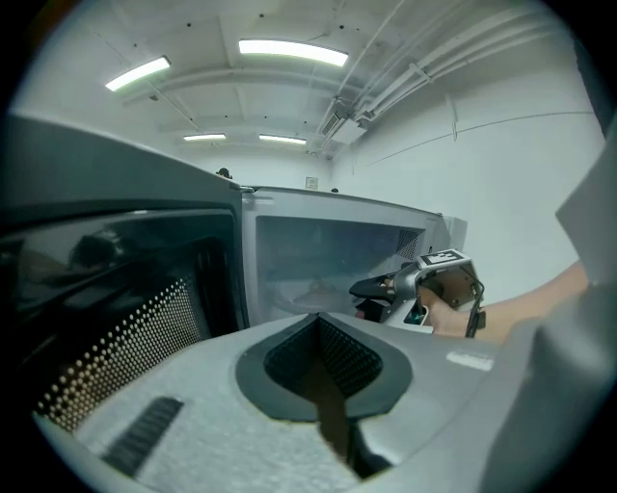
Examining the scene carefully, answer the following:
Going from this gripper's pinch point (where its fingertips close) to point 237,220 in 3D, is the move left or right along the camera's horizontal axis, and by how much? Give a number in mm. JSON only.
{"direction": "left", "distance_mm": 77}

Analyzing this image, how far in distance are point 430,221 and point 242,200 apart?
300 millimetres

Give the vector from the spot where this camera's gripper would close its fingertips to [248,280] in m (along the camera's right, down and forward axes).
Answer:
(-0.087, -0.008, 0.055)

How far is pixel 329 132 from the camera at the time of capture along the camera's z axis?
3044 millimetres

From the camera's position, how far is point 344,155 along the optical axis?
13.603 ft

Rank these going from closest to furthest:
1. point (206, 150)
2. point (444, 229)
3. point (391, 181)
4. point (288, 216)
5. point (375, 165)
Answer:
point (288, 216) < point (444, 229) < point (391, 181) < point (375, 165) < point (206, 150)

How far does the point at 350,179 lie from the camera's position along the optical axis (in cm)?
383.6

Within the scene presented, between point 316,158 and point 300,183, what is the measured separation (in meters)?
1.169

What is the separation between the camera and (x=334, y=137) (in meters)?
3.190

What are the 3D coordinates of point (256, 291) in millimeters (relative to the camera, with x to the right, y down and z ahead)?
(-72, 62, 173)

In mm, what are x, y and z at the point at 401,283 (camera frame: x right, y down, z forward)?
(106, 49, 156)

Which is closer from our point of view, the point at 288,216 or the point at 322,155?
the point at 288,216

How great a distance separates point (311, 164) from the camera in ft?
16.543

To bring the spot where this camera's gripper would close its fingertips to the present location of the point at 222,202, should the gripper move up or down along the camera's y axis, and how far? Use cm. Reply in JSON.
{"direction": "up", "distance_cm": 8.2}

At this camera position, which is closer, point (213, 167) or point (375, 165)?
point (375, 165)

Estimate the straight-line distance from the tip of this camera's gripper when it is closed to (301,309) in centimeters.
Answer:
19.4

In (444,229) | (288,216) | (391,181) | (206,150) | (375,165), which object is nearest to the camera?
(288,216)

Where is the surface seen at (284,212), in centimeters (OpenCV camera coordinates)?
(-3.1, -3.4, 15.7)

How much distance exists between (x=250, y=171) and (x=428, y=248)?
5563 mm

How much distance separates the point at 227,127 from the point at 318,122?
8.917ft

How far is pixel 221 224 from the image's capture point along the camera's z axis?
9.7cm

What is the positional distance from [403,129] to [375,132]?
3.031 ft

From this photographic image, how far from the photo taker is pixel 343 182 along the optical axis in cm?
425.0

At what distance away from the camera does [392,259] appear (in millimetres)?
308

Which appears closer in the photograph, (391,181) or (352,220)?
(352,220)

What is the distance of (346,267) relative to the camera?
18.17 inches

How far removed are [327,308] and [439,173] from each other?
2184mm
